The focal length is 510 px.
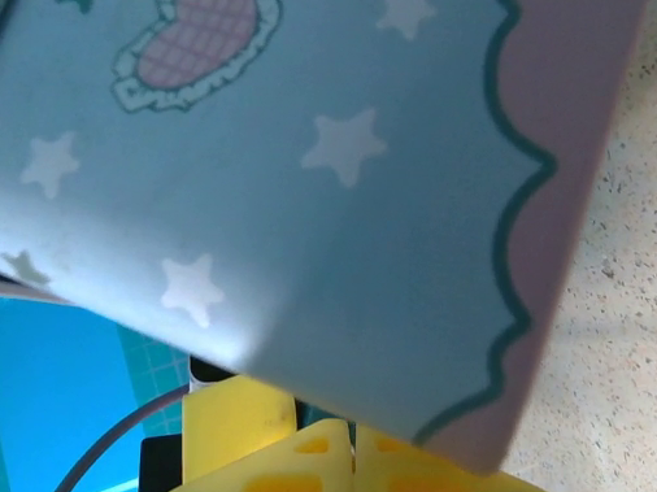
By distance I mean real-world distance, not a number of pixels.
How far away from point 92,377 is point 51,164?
76.5 centimetres

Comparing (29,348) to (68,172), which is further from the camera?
(29,348)

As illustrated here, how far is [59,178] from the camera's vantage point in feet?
0.167

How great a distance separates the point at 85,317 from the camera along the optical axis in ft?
2.437

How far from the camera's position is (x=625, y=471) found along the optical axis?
249mm

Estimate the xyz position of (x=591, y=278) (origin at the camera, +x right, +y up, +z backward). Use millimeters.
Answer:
(121, -15, -229)

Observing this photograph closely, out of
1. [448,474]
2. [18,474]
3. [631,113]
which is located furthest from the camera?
[18,474]

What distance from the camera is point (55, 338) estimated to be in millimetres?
736

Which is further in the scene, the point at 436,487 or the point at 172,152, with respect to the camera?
the point at 436,487

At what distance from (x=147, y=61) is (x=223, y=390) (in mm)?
85

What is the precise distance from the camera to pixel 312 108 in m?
0.044

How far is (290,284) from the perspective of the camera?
44mm

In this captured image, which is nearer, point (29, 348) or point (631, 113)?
point (631, 113)

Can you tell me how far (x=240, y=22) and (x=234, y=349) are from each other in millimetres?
30

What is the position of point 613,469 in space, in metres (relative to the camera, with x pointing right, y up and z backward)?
(0.152, -0.119, -0.260)

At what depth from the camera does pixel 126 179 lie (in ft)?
0.160

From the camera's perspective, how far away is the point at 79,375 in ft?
2.380

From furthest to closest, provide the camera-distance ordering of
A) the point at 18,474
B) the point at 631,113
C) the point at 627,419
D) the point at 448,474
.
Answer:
the point at 18,474 > the point at 627,419 > the point at 631,113 > the point at 448,474

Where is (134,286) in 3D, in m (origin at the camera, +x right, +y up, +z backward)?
(-0.019, -0.004, -0.050)

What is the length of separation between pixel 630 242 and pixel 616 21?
0.596 feet

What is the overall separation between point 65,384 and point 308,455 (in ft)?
2.497

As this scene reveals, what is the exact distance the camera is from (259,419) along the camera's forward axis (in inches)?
4.21

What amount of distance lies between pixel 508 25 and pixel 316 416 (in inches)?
3.20
